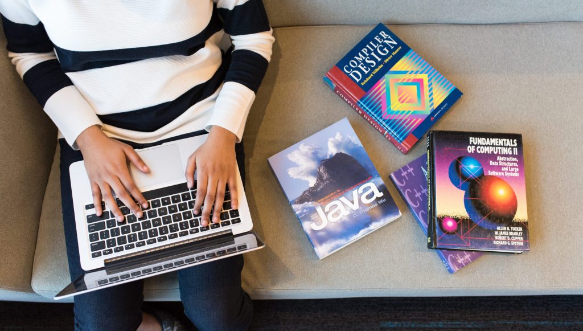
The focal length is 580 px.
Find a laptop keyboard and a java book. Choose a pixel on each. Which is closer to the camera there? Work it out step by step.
Laptop keyboard: pixel (152, 221), depth ≈ 104.9 cm
Java book: pixel (334, 188), depth ≈ 117.2 cm
Comparison: 104.9 < 117.2
Closer to the camera: laptop keyboard
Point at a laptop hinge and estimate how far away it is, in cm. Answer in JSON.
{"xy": [169, 249], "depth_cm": 103.5}
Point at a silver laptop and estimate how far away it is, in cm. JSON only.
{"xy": [156, 225], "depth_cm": 104.6}
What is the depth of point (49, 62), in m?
1.09
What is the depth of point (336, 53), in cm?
129.2
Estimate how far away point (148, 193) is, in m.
1.07
